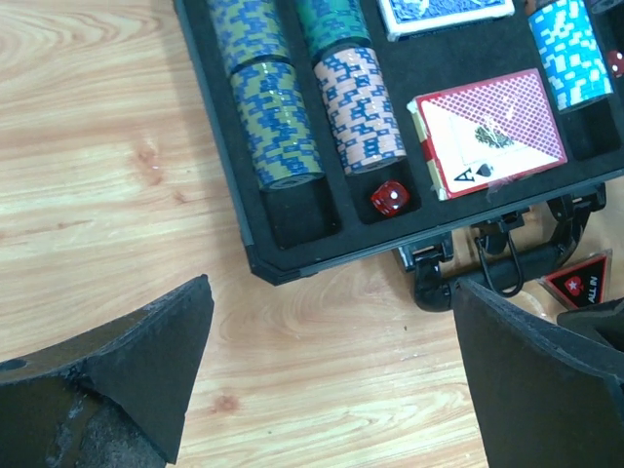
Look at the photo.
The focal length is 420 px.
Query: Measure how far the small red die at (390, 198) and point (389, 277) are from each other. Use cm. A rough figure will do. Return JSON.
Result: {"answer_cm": 7}
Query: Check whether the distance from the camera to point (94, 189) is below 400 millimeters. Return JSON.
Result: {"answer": true}
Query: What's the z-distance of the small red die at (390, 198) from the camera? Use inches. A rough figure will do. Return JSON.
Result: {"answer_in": 10}
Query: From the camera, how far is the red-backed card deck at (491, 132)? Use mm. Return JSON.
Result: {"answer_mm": 259}
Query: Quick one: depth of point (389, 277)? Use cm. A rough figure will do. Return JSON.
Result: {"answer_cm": 30}
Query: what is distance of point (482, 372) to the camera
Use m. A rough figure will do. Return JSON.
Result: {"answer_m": 0.12}
